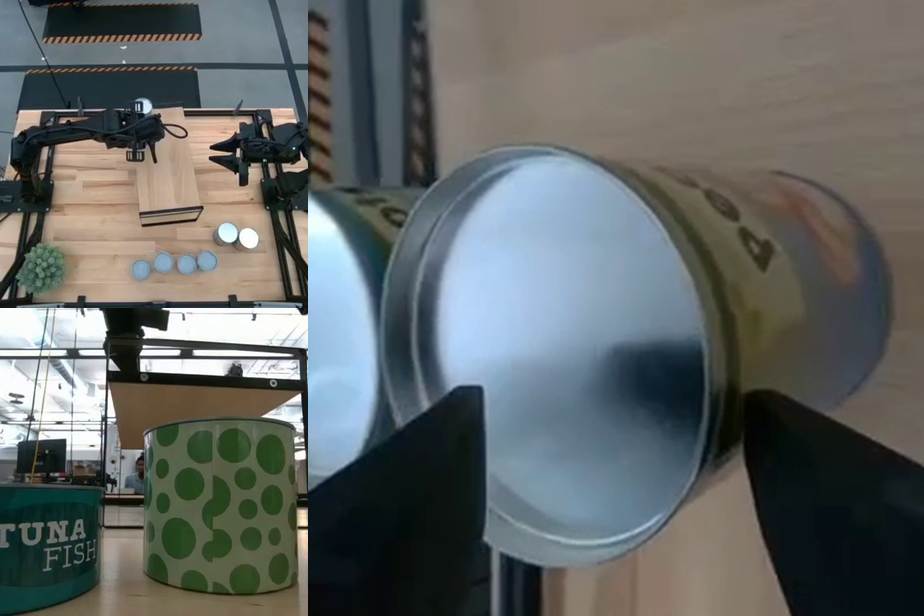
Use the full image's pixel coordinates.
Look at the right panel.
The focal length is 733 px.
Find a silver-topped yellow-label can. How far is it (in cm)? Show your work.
Location: (616, 351)
Edges: (507, 146), (728, 457)
Span in the image = sqrt((728 - 507)^2 + (457 - 146)^2) = 382 px
Actual span ≈ 5.8 cm
Depth = focal length * actual span / span in the image = 733 * 5.8 / 382 = 11.1 cm
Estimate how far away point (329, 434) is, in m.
0.141
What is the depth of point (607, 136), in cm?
21.6
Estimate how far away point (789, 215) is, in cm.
14.2
